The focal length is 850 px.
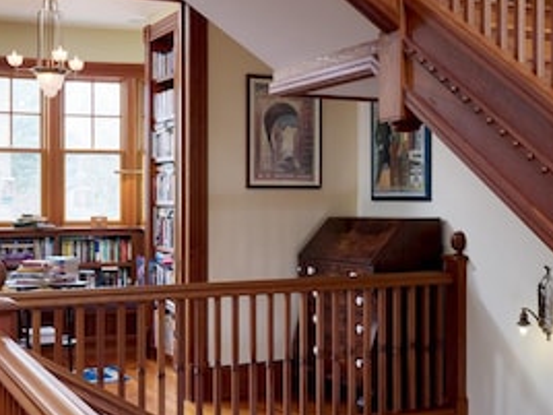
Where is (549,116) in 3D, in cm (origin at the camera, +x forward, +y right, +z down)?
(241, 79, -26)

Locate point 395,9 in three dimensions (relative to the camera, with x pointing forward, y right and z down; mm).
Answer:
(3075, 433, -721)

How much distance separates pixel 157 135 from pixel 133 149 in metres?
2.17

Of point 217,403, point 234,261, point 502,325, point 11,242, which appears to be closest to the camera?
point 217,403

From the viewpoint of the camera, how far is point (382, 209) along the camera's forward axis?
19.2ft

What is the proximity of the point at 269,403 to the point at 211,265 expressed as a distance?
1.47 metres

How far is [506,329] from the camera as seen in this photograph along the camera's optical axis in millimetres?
4821

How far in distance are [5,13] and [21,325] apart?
3390 mm

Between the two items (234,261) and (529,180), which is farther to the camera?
(234,261)

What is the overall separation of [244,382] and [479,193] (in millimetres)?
2032

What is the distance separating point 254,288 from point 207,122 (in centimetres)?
170

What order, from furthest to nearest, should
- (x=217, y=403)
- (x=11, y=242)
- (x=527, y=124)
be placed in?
1. (x=11, y=242)
2. (x=217, y=403)
3. (x=527, y=124)

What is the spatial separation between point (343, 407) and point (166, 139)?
8.37ft

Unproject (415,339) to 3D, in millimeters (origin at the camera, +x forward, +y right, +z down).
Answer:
(4928, 816, 771)

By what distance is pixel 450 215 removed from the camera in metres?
5.27

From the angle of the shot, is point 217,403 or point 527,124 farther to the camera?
point 217,403

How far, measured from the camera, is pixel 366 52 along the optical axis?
333 cm

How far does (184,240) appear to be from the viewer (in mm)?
5563

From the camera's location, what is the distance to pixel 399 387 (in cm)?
475

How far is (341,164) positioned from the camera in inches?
241

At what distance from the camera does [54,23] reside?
8.42 meters

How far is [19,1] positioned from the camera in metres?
7.52

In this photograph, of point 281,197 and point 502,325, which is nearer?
point 502,325
